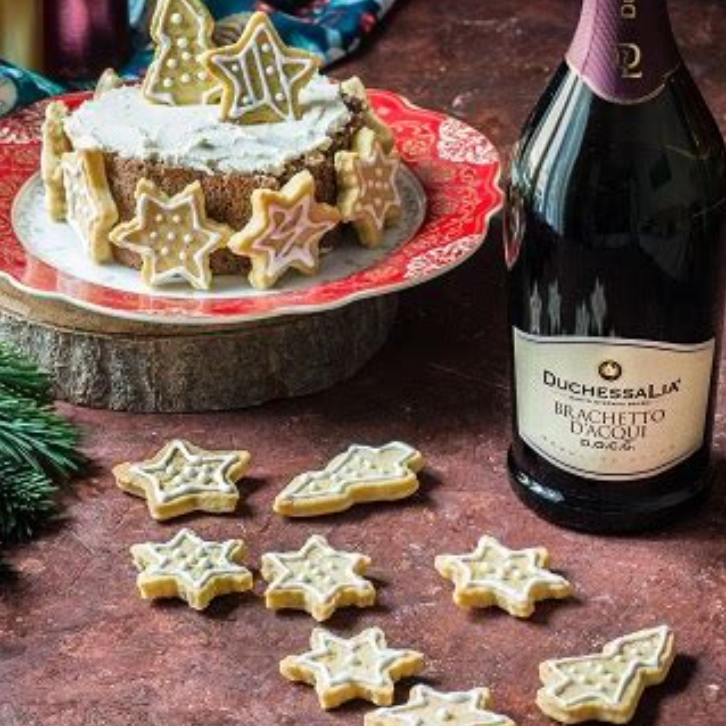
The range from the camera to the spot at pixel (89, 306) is 1.44 m.
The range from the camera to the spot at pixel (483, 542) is 1.37 m.
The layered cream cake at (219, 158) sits 1.49 m from the camera.
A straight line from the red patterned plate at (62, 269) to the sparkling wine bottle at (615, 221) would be 0.26 m long.
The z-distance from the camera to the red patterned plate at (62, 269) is 1.48 m.
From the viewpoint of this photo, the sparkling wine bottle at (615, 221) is 1.36 m away.
